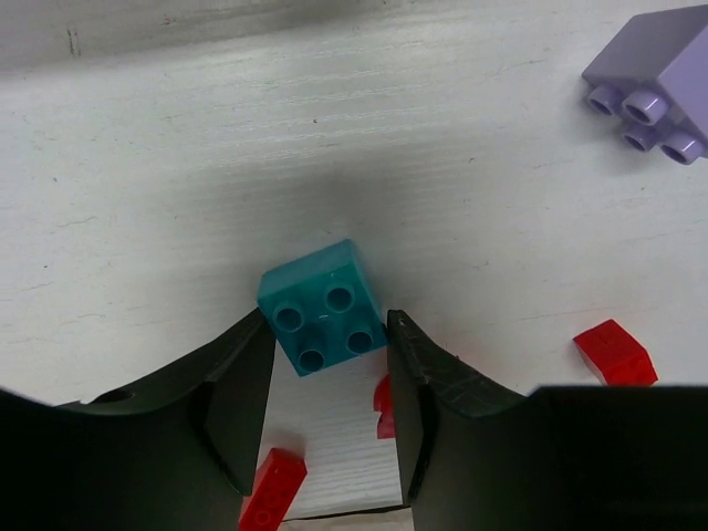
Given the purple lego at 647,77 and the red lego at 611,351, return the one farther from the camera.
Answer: The red lego is more distant.
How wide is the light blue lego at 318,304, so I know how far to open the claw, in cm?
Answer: Around 3.1 cm, I'd say.
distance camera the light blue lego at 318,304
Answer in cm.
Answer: It's 13.1 cm away.
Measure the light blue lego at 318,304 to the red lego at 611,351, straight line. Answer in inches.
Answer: Looks like 4.2 in.
